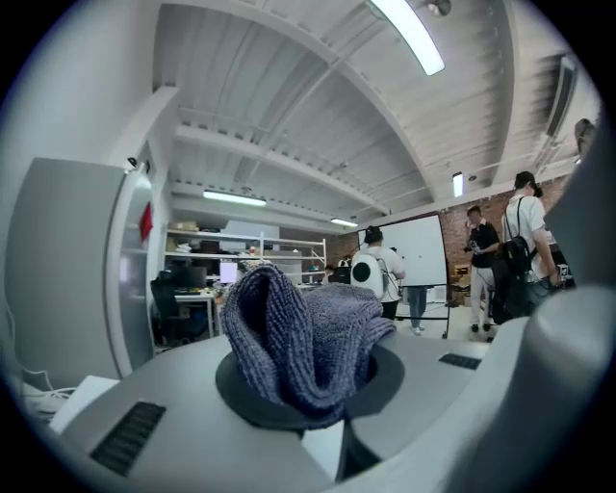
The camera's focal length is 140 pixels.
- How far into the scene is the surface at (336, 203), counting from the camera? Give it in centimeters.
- It's roughly 408.3 cm from the lens.
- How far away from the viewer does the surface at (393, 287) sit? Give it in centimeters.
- Around 131.2 cm.
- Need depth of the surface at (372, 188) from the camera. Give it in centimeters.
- The depth is 320.4 cm.
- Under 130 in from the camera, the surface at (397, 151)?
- Yes
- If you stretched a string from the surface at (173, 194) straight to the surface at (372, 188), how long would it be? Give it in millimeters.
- Estimated: 4623 mm.
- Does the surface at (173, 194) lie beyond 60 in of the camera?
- Yes
